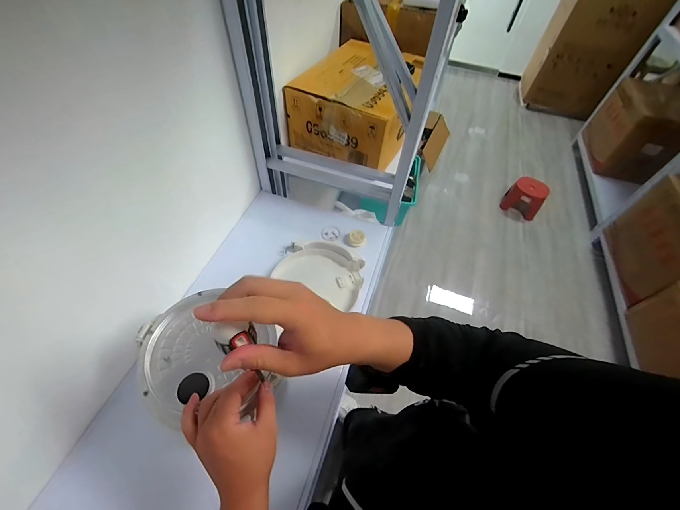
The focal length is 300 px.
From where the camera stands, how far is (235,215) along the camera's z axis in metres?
0.825

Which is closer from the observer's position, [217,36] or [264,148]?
[217,36]

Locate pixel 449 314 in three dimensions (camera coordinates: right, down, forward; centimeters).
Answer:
(77.2, 41.8, 212.2)

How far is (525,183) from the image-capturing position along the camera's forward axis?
7.240ft

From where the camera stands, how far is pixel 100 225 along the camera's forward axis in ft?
1.758

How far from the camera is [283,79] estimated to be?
116.1 cm

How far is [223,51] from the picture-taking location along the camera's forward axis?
23.77 inches

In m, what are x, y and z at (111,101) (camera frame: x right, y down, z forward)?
(-0.378, -0.253, 0.496)

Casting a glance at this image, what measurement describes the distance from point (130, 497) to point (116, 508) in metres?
0.021

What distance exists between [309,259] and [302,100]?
48.1 centimetres

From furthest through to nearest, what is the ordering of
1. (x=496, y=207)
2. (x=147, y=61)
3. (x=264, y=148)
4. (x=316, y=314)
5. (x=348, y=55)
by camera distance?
(x=496, y=207) > (x=348, y=55) > (x=264, y=148) > (x=147, y=61) > (x=316, y=314)

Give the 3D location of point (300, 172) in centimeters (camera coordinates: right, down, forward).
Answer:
(-11.7, -24.3, 88.8)

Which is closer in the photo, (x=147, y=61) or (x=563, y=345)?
(x=147, y=61)

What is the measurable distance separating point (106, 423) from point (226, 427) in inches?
14.10

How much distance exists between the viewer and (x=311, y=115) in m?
0.900

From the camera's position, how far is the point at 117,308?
570mm

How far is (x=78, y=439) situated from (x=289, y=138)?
0.907 meters

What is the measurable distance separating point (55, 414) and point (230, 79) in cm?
69.7

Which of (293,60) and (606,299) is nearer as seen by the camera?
(293,60)

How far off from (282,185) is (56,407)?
0.726m

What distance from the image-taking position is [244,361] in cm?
26.3

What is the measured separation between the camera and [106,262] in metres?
0.550

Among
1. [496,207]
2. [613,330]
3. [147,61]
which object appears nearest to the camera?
[147,61]
